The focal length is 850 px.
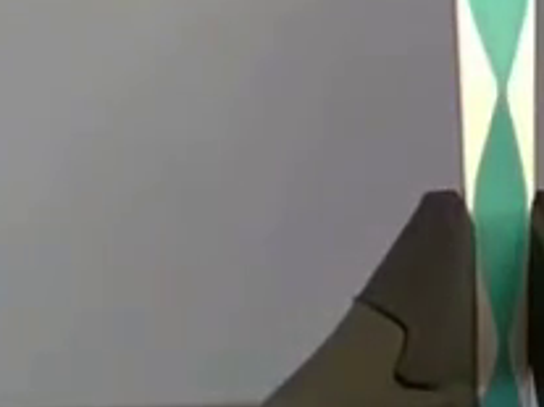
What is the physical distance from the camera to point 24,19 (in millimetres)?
340

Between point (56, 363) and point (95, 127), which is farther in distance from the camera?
point (95, 127)

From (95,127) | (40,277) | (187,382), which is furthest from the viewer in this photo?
(95,127)

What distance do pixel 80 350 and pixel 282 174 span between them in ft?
0.266

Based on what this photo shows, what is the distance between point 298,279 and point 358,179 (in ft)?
0.139

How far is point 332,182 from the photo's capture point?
0.928 ft

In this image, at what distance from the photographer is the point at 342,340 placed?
0.071m

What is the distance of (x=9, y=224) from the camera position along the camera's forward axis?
0.281 m

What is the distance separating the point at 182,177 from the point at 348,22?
9.4 cm

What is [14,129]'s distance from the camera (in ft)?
1.002

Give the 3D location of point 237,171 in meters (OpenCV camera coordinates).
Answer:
(-0.010, -0.011, 0.288)

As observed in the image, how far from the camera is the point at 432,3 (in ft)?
1.098

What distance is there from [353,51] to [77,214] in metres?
0.115

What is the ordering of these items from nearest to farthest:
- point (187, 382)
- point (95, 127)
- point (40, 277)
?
point (187, 382) → point (40, 277) → point (95, 127)

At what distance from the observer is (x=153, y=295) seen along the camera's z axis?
0.262 metres

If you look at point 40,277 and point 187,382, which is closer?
point 187,382

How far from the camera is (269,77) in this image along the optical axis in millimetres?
314

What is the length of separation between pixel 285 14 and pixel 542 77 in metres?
0.103

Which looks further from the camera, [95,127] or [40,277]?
[95,127]

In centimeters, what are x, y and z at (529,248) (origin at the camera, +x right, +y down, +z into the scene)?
(2.8, 0.5, 9.0)

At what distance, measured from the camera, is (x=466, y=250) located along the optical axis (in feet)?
0.286

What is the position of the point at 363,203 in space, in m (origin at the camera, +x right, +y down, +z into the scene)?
(0.030, 0.000, 0.277)

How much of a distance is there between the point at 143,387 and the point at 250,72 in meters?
0.123
